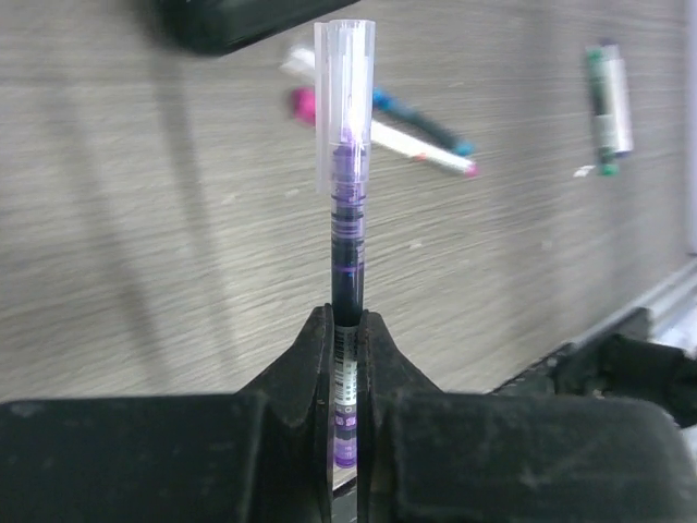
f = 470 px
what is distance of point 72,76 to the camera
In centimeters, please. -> Estimated at 18.0 cm.
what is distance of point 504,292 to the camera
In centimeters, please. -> Estimated at 36.5 cm.
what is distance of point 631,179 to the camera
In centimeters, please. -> Estimated at 49.4 cm.
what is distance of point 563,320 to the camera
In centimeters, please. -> Estimated at 42.3 cm.
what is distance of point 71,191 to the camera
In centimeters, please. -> Estimated at 18.2 cm.
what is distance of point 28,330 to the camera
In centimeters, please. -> Estimated at 17.6 cm.
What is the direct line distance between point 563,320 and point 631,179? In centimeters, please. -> They're about 18.9 cm apart.
